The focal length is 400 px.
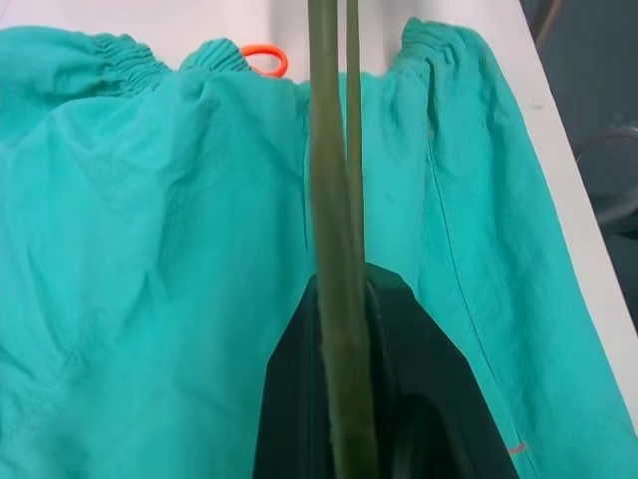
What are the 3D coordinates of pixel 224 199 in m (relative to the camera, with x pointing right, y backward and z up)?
(-0.044, -0.181, 0.020)

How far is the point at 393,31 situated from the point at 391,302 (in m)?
0.22

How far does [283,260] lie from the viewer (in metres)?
0.17

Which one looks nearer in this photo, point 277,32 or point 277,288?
point 277,288

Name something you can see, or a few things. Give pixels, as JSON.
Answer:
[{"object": "wire", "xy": [339, 299]}]

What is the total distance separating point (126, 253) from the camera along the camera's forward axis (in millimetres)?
170

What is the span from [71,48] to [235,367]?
0.637ft

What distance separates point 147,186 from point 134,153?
18 mm

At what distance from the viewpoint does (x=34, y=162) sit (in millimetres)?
192

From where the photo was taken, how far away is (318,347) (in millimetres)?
67

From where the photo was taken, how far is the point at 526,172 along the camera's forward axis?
0.555ft

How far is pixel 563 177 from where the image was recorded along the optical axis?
194 millimetres

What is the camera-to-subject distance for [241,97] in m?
0.18

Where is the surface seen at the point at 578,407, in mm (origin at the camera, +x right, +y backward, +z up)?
(87, -131, -56)

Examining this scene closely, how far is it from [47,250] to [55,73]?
103 millimetres

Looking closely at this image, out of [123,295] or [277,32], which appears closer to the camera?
[123,295]

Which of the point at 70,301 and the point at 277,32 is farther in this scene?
the point at 277,32

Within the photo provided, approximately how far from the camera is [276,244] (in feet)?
0.58
